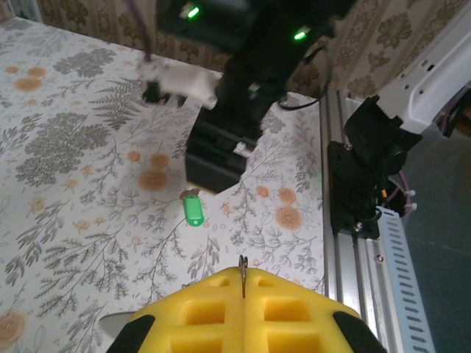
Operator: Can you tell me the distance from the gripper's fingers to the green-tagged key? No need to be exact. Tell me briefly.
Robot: 306mm from the fingertips.
